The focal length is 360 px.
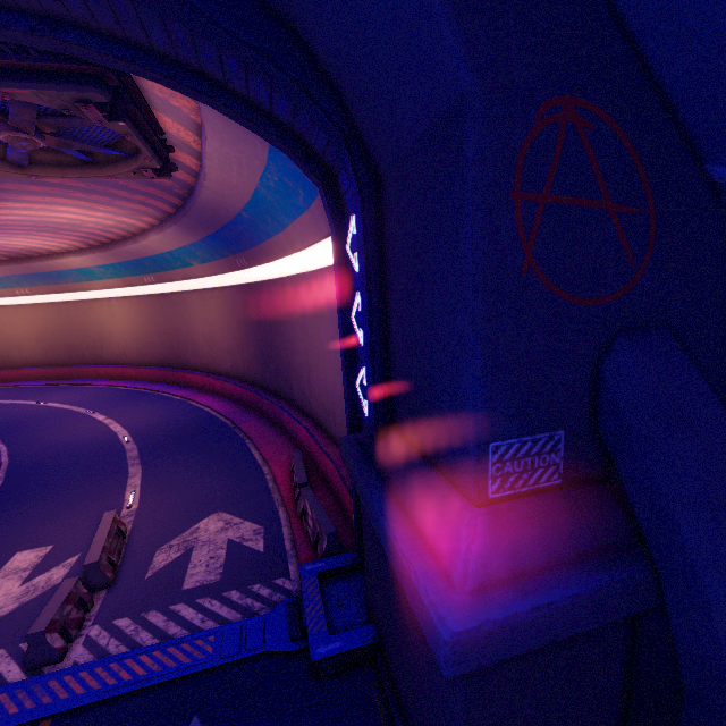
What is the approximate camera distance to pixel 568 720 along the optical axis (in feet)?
13.1

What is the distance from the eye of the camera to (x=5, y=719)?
20.6 ft

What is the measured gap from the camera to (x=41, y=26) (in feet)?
18.7

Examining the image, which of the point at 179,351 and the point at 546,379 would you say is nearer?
the point at 546,379

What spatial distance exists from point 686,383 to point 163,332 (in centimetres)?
3413

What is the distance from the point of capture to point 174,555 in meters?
10.2

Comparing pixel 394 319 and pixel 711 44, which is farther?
pixel 394 319

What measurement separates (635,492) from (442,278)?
2812 millimetres

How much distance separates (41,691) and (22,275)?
3945cm

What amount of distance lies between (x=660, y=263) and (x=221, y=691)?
940 centimetres

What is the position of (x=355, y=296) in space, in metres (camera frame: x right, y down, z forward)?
(-0.15, -1.33, 7.27)

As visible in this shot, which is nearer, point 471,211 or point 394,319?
point 471,211

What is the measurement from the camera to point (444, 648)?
118 inches

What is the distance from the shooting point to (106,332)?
113ft

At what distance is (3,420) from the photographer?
24266mm

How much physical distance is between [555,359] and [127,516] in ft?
46.2

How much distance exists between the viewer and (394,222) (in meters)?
4.93

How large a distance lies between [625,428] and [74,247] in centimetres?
3680

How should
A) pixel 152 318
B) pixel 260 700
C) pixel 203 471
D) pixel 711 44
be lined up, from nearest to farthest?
pixel 711 44 → pixel 260 700 → pixel 203 471 → pixel 152 318

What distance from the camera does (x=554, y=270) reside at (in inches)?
135

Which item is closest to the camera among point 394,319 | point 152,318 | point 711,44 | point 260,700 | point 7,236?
point 711,44

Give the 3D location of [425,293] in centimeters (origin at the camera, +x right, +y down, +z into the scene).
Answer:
(73, -81, 422)

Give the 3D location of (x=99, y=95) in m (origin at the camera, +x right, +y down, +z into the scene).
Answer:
(-5.06, -5.12, 6.96)
